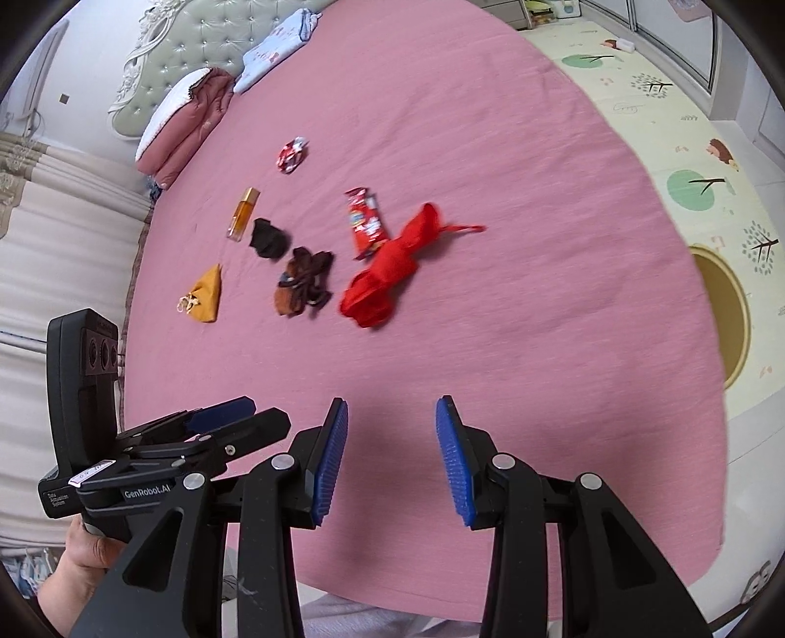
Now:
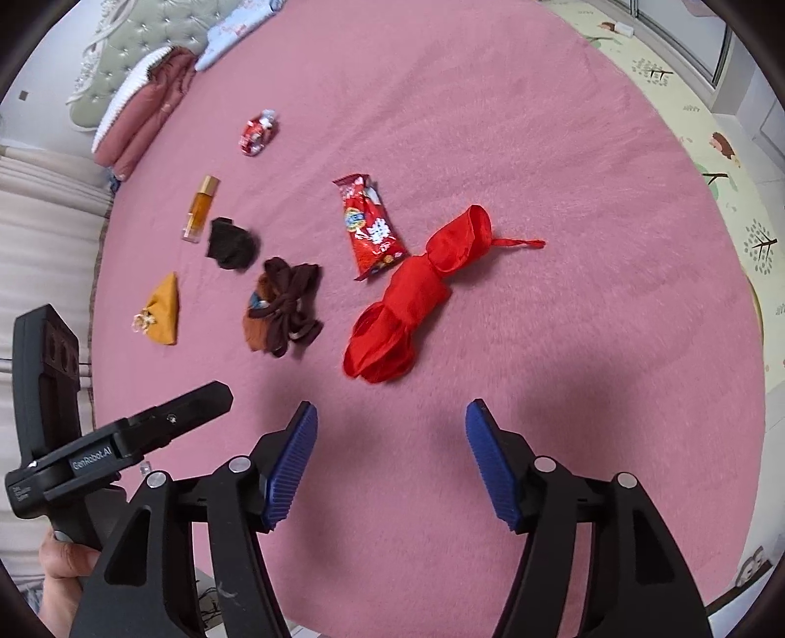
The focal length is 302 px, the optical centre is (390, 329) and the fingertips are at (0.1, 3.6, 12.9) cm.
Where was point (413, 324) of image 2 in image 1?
[387, 283]
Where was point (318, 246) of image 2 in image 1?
[333, 239]
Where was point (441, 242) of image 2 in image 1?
[409, 230]
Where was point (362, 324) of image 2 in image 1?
[353, 283]
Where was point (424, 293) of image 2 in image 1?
[396, 263]
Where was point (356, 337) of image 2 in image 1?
[348, 290]
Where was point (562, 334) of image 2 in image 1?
[496, 290]
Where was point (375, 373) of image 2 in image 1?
[359, 314]
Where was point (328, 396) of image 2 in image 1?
[333, 344]
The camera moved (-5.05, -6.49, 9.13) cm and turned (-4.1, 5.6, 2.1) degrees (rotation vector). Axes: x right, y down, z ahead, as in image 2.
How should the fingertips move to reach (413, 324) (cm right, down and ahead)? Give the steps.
In image 1: (387, 283)
Lens distortion: small
With the camera's turn undone = (387, 283) rotated by (4.1, -5.6, -2.1) degrees = (355, 261)
Parallax in y = 261 - 324 = -63 px
Pixels from centre = 261 - 329 = -68 px
Depth = (focal length · move down - pixels from centre · move ahead) / parallax = (302 · (-6.49) - (-68) · 9.13) / (-63) = (-1959.98 - (-620.84)) / (-63) = -1339.14 / (-63) = 21.3 cm
Right of the camera = (x - centre x) · depth / focal length = (413 - 390) · 21.3 / 302 = 1.6 cm
Down from the camera = (y - centre y) · depth / focal length = (324 - 329) · 21.3 / 302 = -0.4 cm
From the fingertips = (right, down, depth) - fingertips = (1.6, -0.4, 21.3) - (0.1, 3.6, 12.9) = (1.5, -4.0, 8.4) cm
Between the fingers? no
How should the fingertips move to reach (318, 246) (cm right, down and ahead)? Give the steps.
In image 1: (333, 239)
Lens distortion: small
With the camera's turn undone = (333, 239) rotated by (4.1, -5.6, -2.1) degrees = (296, 215)
Parallax in y = 215 - 246 = -31 px
Pixels from centre = 215 - 329 = -114 px
Depth = (focal length · move down - pixels from centre · move ahead) / parallax = (302 · (-6.49) - (-114) · 9.13) / (-31) = (-1959.98 - (-1040.82)) / (-31) = -919.16 / (-31) = 29.7 cm
Right of the camera ≈ -7.5 cm
Down from the camera ≈ -8.6 cm
From the fingertips = (right, down, depth) - fingertips = (-7.5, -8.6, 29.7) - (0.1, 3.6, 12.9) = (-7.6, -12.2, 16.8) cm
Between the fingers? no
